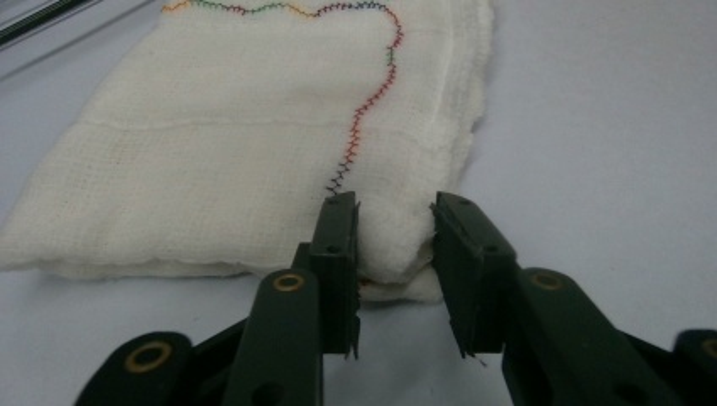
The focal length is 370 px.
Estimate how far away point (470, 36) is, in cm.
12.9
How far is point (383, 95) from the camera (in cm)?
12.5
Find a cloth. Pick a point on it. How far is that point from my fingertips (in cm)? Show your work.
Where the fingertips would meet: at (390, 227), depth ~ 11.4 cm
Cloth: at (278, 105), depth ~ 12.7 cm
Ahead = object depth - fingertip depth = 12.7 - 11.4 = 1.3 cm
Right of the fingertips ~ -3.8 cm
Down from the fingertips ~ -4.1 cm
Total distance = sqrt(ahead**2 + right**2 + down**2) = sqrt(1.3**2 + (-3.8)**2 + (-4.1)**2) = 5.7 cm
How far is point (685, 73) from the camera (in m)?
0.137
